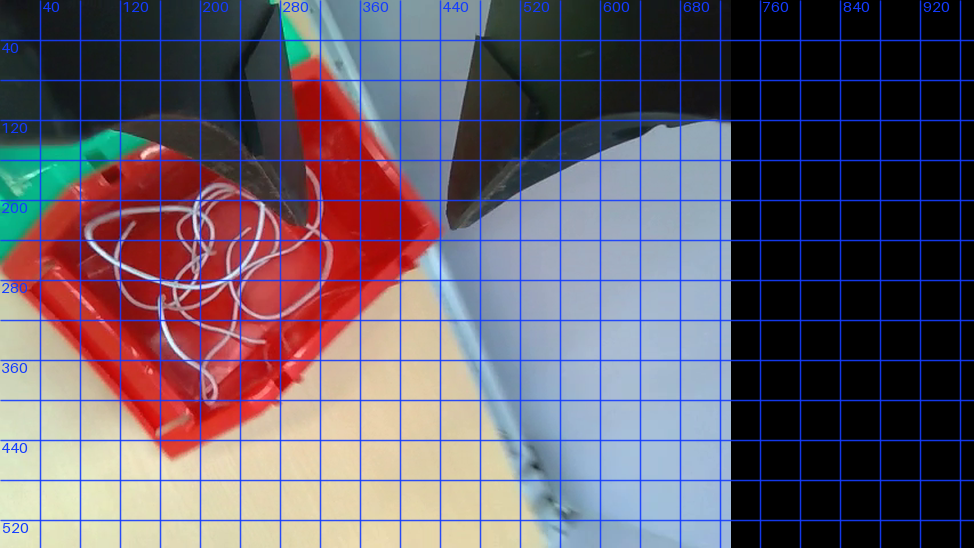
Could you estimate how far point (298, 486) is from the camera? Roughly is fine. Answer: 264 mm
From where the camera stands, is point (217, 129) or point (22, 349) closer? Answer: Point (217, 129)
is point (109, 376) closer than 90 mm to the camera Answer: Nope
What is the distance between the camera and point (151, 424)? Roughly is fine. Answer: 211 mm
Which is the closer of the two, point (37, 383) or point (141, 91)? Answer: Point (141, 91)
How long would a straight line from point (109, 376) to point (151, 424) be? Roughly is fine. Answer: 30 mm
